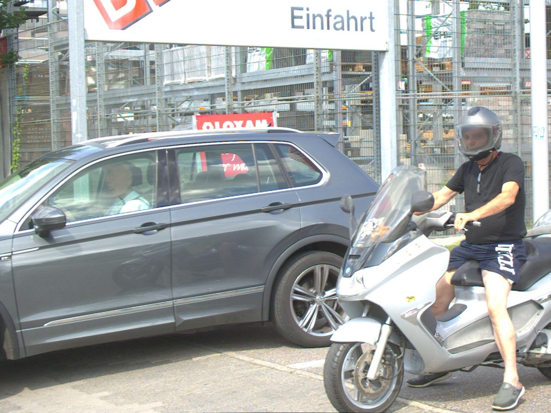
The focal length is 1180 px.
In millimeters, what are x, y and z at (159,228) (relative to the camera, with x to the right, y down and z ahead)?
(-790, 150, 8031)

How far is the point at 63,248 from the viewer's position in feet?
25.5

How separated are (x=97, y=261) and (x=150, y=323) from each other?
577mm

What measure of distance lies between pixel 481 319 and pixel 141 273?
2456 mm

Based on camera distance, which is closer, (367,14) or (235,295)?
(235,295)

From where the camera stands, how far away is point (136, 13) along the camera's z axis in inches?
497

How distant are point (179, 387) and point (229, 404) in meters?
0.67

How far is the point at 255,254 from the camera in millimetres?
8290

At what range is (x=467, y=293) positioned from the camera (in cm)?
691

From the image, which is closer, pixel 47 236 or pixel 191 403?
pixel 191 403

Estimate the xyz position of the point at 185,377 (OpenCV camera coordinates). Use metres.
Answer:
(-0.60, 1.12, 7.83)

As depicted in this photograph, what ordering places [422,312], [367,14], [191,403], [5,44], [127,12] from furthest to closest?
[5,44] → [367,14] → [127,12] → [191,403] → [422,312]

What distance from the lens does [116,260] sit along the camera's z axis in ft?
25.8

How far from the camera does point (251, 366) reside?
26.2ft

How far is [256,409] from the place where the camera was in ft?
22.4

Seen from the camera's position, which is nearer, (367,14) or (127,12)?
(127,12)

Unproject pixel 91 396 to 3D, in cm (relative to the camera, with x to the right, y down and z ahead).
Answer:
(-118, 121, 757)

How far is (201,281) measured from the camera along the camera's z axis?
8.12m

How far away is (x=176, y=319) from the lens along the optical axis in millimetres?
8043

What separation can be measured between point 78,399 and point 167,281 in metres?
1.01

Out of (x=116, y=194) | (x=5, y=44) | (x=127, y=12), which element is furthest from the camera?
(x=5, y=44)

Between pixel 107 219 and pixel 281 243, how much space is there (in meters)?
1.25

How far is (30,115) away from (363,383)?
70.8ft
